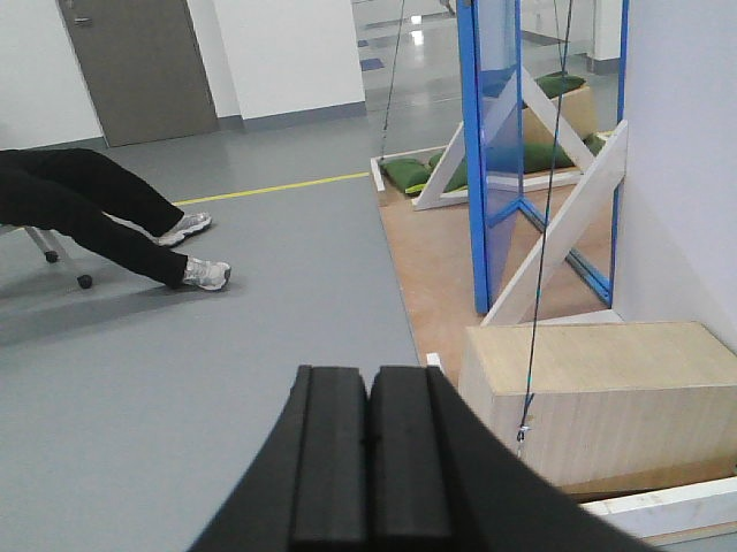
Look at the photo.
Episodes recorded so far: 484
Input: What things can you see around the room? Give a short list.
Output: Wooden box, blue frame, green cushions, white wooden braces, cords, door, person's legs
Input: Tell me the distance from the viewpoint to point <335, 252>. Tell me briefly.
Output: Approximately 2.40 metres.
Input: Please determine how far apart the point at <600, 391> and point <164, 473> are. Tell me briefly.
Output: Just about 1.03 metres.
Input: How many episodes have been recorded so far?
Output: So far, 484 episodes have been recorded.
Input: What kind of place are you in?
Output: You are in an indoor room with a smooth grey floor and white walls.
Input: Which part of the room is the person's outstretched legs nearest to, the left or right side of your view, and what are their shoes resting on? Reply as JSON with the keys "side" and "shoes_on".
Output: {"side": "left", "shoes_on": "floor"}
